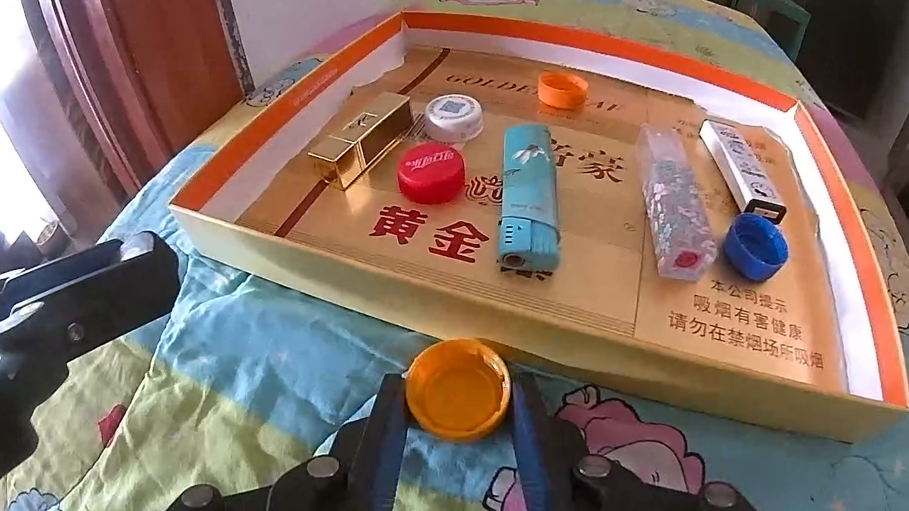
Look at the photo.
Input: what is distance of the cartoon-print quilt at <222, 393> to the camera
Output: 5.1 inches
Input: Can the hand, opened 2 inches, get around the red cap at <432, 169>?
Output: Yes
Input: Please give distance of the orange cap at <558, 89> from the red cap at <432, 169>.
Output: 4.8 inches
